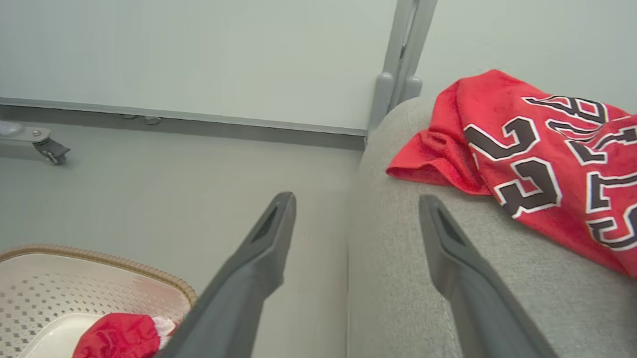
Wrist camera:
How much distance separates the camera from the surface at (x=531, y=236)? [centimetres] Leave out the unit.
Answer:
21.5
Estimate how far from the lens the surface at (x=349, y=90) is. [centimetres] Leave out the unit.
Answer:
72.6
Does the surface at (x=364, y=46) fall at a range of less than 100cm from the camera?
Answer:
Yep.
As seen in the photo, which lies farther from the camera: the surface at (x=474, y=330) or the surface at (x=137, y=259)?
Answer:
surface at (x=137, y=259)
What distance separates the surface at (x=557, y=288) from the camera? [centimetres] Leave out the unit.
Answer:
18.6
Tell me the distance from the viewpoint to the surface at (x=603, y=324). [centimetres] Leave out the unit.
Answer:
16.6
Find the real distance, not the image one, between the surface at (x=349, y=90) and the surface at (x=137, y=259). [centimetres] Leave out the unit.
Answer:
55.1
